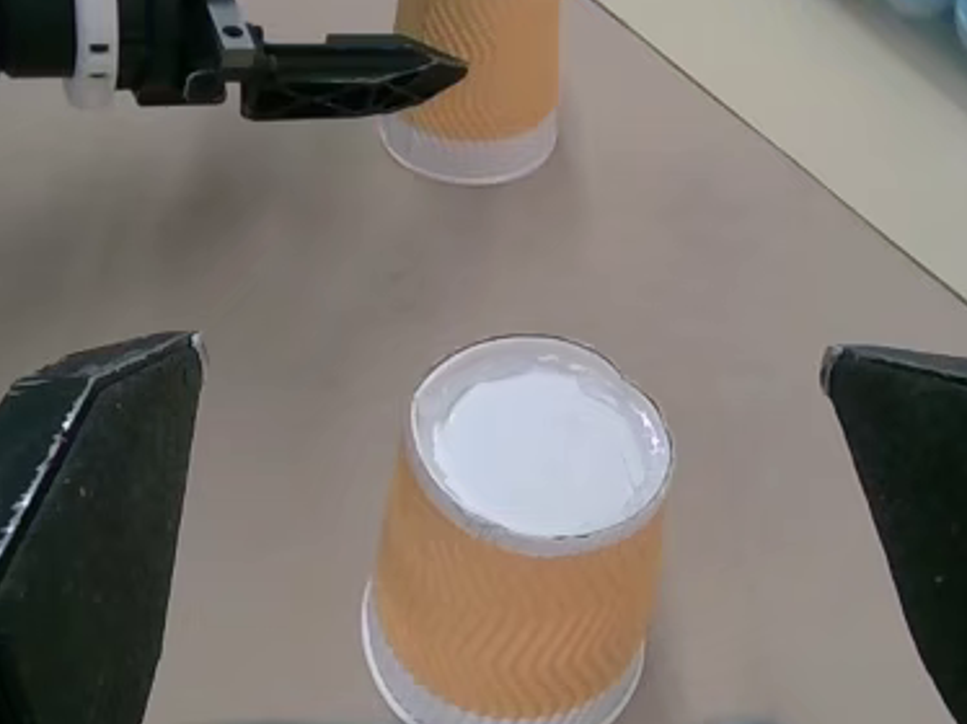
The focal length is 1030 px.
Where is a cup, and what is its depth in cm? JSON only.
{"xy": [510, 596], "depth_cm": 20.1}
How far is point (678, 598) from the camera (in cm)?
27.0
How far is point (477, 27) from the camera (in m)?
0.356
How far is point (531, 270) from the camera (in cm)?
35.7
